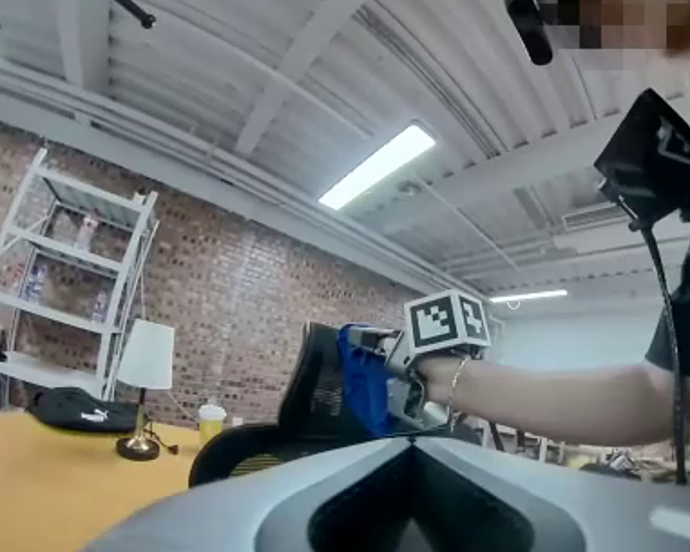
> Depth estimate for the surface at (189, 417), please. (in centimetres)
Estimated at 222.9 cm.
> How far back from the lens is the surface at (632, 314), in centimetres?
About 254.5 cm.
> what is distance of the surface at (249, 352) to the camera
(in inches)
It's roughly 104.0 in from the lens.
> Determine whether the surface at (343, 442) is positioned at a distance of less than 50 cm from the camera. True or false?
true
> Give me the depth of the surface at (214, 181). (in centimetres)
265.0 cm, roughly.
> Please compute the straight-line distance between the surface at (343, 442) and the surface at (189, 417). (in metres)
About 2.591 m.
